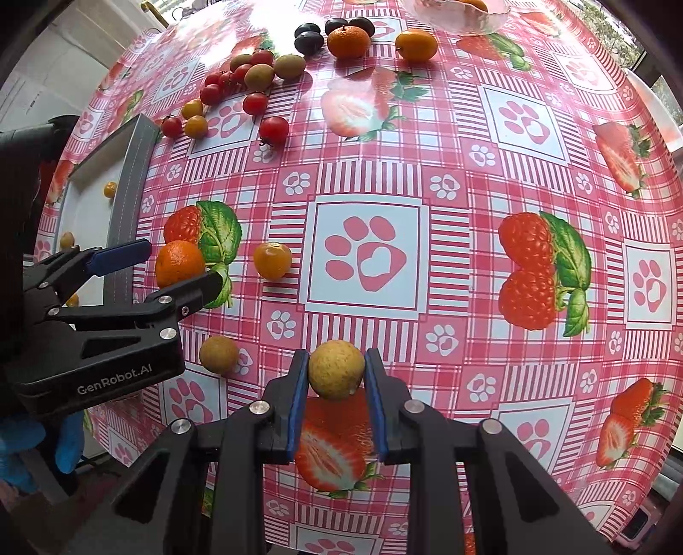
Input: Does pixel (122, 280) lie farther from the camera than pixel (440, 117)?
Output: yes
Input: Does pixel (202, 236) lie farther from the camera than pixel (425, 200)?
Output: yes
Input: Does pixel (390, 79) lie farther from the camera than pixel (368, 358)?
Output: yes
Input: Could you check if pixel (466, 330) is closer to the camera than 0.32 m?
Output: yes
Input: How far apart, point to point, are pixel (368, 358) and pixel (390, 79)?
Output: around 0.211 m
